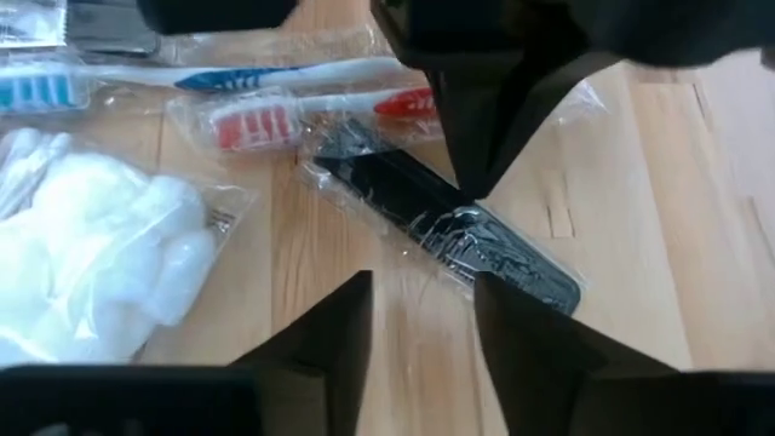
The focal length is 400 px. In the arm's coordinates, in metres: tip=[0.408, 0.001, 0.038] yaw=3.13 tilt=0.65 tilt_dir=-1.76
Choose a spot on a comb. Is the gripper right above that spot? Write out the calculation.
Comb: pixel (400, 199)
Going straight down, the gripper lands at: (396, 300)
Error right in the image ≈ 0.001 m
Error up in the image ≈ 0.042 m
Image right, in the arm's axes = (cos(yaw), sin(yaw)) = (cos(3.13), sin(3.13)) = (-1.000, 0.012)
Image up, in the arm's axes = (-sin(yaw), cos(yaw)) = (-0.012, -1.000)
Move = error right * image right + error up * image up = 0.001 * (-1.000, 0.012) + 0.042 * (-0.012, -1.000) = (-0.002, -0.042) m
Goal = tip + move = (0.408, 0.001) + (-0.002, -0.042) = (0.406, -0.041) m
Distance to move = sqrt((-0.002)^2 + (-0.042)^2) = 0.042 m
Lined up (within 0.02 m)? 0.042 >= 0.02, so no
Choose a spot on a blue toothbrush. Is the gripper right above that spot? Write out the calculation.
Blue toothbrush: pixel (182, 80)
Going straight down, the gripper lands at: (396, 300)
Error right in the image ≈ -0.091 m
Error up in the image ≈ 0.087 m
Image right, in the arm's axes = (cos(yaw), sin(yaw)) = (cos(3.13), sin(3.13)) = (-1.000, 0.012)
Image up, in the arm's axes = (-sin(yaw), cos(yaw)) = (-0.012, -1.000)
Move = error right * image right + error up * image up = -0.091 * (-1.000, 0.012) + 0.087 * (-0.012, -1.000) = (0.090, -0.088) m
Goal = tip + move = (0.408, 0.001) + (0.090, -0.088) = (0.498, -0.087) m
Distance to move = sqrt(0.090^2 + (-0.088)^2) = 0.126 m
Lined up (within 0.02 m)? 0.126 >= 0.02, so no
